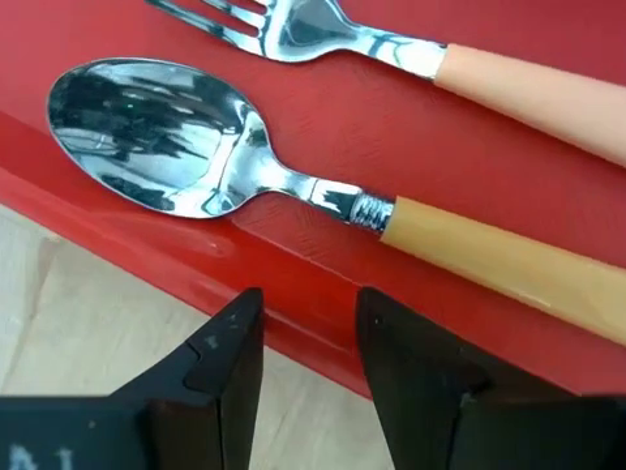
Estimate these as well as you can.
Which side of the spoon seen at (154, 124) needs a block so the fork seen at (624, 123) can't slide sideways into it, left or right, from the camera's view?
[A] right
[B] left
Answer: [A]
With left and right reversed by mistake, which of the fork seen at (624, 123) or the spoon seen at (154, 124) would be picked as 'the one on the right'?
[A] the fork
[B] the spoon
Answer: [B]
